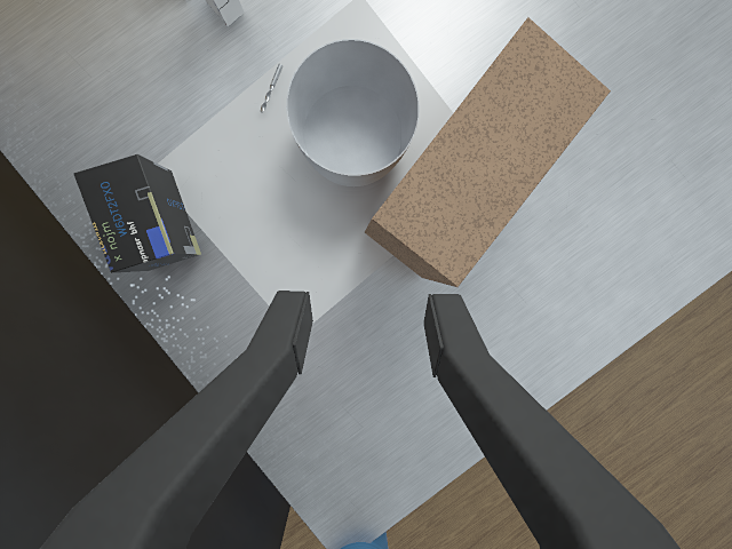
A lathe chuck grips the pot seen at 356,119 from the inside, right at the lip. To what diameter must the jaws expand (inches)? 5.4
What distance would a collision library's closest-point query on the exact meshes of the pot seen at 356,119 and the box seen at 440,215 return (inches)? 0.7
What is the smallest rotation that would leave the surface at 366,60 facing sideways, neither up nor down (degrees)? 2
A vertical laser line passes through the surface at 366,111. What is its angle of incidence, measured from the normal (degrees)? 0
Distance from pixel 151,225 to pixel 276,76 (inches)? 9.2
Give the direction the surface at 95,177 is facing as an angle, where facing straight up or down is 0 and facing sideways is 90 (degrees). 0
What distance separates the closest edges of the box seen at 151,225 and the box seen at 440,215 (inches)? 8.3
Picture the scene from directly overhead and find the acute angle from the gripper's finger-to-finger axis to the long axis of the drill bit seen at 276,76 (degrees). 68
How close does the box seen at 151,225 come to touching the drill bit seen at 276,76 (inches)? 5.3
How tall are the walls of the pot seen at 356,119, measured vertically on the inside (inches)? 2.9
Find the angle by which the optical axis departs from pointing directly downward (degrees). 4
